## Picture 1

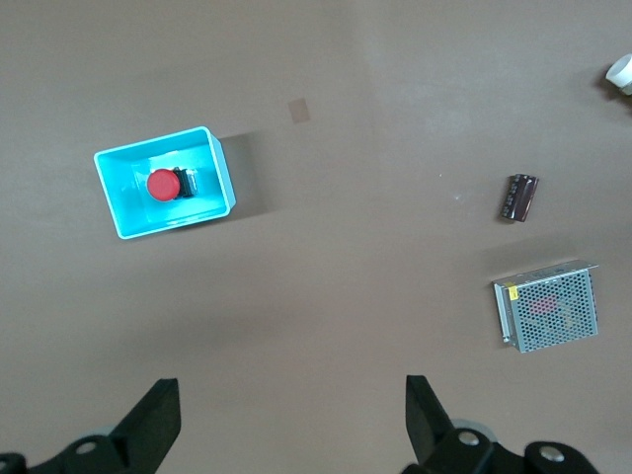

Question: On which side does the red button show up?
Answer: Left.

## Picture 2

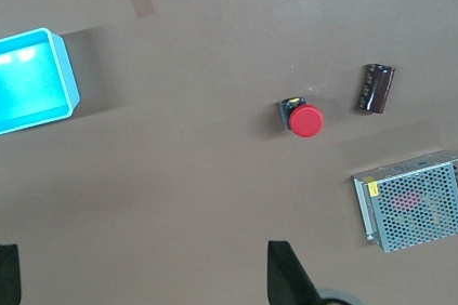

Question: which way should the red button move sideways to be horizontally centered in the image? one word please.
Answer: Left.

